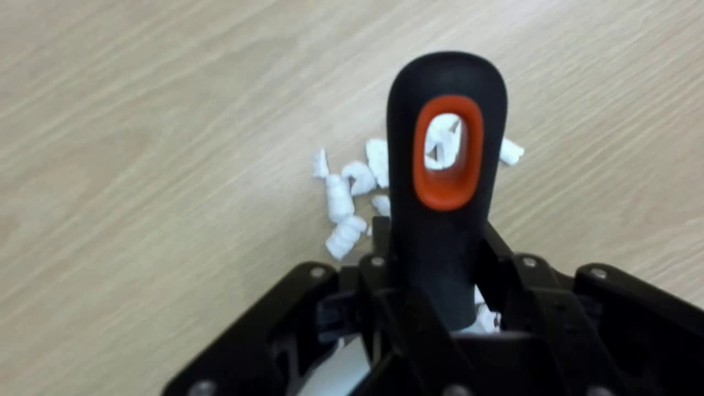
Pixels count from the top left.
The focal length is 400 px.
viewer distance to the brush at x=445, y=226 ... 0.133 m
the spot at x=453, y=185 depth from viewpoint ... 0.130 m
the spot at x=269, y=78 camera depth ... 0.262 m
